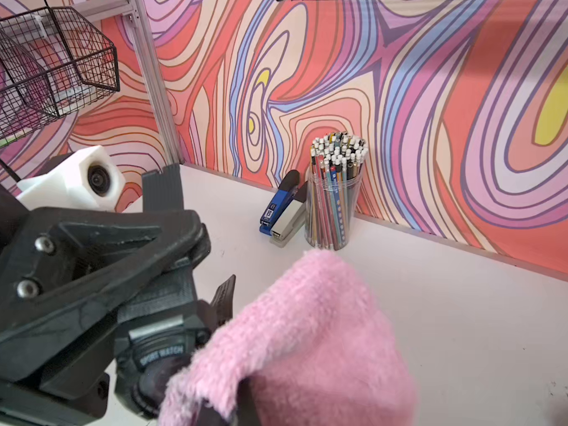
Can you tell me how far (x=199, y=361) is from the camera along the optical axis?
0.076 metres

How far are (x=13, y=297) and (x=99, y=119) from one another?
25.36 inches

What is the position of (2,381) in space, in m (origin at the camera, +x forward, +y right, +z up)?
(0.083, -0.102, -0.057)

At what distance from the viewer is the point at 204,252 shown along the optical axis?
11.8 centimetres

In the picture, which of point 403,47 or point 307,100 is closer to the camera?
point 403,47

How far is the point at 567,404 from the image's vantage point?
39.2cm

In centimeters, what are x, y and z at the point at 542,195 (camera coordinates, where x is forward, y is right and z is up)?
(51.0, 38.4, 2.4)

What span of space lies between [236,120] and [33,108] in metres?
0.402

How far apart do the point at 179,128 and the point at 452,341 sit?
0.738m

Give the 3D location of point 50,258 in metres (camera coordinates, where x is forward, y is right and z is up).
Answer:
(0.104, -0.100, -0.018)

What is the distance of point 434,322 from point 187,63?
2.233 feet

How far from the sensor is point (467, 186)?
54.7 centimetres

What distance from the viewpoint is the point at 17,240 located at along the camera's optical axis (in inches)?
4.08

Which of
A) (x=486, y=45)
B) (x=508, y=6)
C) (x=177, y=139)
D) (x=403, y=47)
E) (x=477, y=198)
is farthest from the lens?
(x=177, y=139)

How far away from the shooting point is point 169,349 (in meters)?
0.098

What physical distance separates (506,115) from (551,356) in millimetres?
311

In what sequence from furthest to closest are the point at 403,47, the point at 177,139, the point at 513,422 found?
the point at 177,139
the point at 403,47
the point at 513,422

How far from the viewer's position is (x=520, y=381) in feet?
1.337

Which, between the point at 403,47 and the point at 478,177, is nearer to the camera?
the point at 403,47

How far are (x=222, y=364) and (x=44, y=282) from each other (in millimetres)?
83

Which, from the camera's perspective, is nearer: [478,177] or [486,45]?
[486,45]

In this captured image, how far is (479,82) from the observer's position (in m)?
0.464

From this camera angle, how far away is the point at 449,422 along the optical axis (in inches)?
14.48
